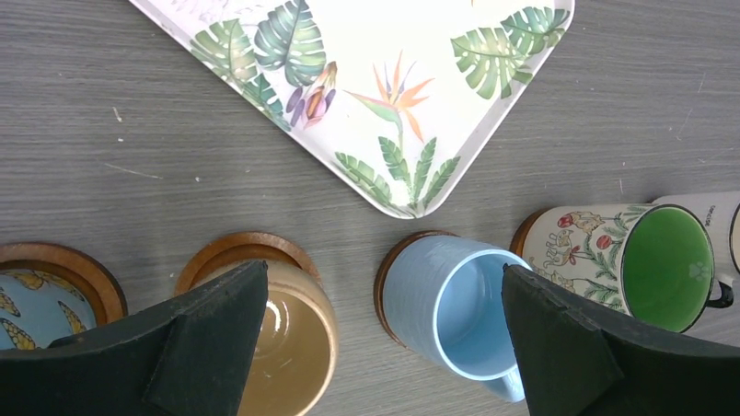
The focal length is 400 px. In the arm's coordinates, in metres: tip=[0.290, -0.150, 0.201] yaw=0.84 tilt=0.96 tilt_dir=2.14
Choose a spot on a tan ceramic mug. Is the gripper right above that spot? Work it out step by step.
Tan ceramic mug: at (296, 349)
Going straight down, the gripper lands at: (306, 254)
Offset right in the picture ~ -0.013 m
Offset up in the picture ~ -0.062 m
Picture right, in the arm's axes = (cos(yaw), sin(yaw)) = (cos(0.84), sin(0.84)) = (0.667, 0.745)
Picture up, in the arm's axes = (-sin(yaw), cos(yaw)) = (-0.745, 0.667)
Move = offset right * picture right + offset up * picture up = -0.013 * (0.667, 0.745) + (-0.062) * (-0.745, 0.667) = (0.038, -0.051) m
Goal = tip + move = (0.290, -0.150) + (0.038, -0.051) = (0.328, -0.201) m
Length of the move = sqrt(0.038**2 + (-0.051)**2) = 0.064 m
Lined up (within 0.02 m)? 0.064 >= 0.02, so no
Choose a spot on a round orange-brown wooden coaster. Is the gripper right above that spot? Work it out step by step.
Round orange-brown wooden coaster: at (55, 260)
Going straight down, the gripper lands at: (306, 254)
Offset right in the picture ~ -0.163 m
Offset up in the picture ~ -0.001 m
Picture right, in the arm's axes = (cos(yaw), sin(yaw)) = (cos(0.84), sin(0.84)) = (0.667, 0.745)
Picture up, in the arm's axes = (-sin(yaw), cos(yaw)) = (-0.745, 0.667)
Move = offset right * picture right + offset up * picture up = -0.163 * (0.667, 0.745) + (-0.001) * (-0.745, 0.667) = (-0.108, -0.122) m
Goal = tip + move = (0.290, -0.150) + (-0.108, -0.122) = (0.182, -0.272) m
Length of the move = sqrt((-0.108)**2 + (-0.122)**2) = 0.163 m
Lined up (within 0.02 m)? 0.163 >= 0.02, so no
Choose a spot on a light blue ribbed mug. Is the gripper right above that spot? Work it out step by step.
Light blue ribbed mug: at (437, 284)
Going straight down, the gripper lands at: (306, 254)
Offset right in the picture ~ 0.073 m
Offset up in the picture ~ -0.019 m
Picture right, in the arm's axes = (cos(yaw), sin(yaw)) = (cos(0.84), sin(0.84)) = (0.667, 0.745)
Picture up, in the arm's axes = (-sin(yaw), cos(yaw)) = (-0.745, 0.667)
Move = offset right * picture right + offset up * picture up = 0.073 * (0.667, 0.745) + (-0.019) * (-0.745, 0.667) = (0.063, 0.042) m
Goal = tip + move = (0.290, -0.150) + (0.063, 0.042) = (0.353, -0.108) m
Length of the move = sqrt(0.063**2 + 0.042**2) = 0.076 m
Lined up (within 0.02 m)? 0.076 >= 0.02, so no
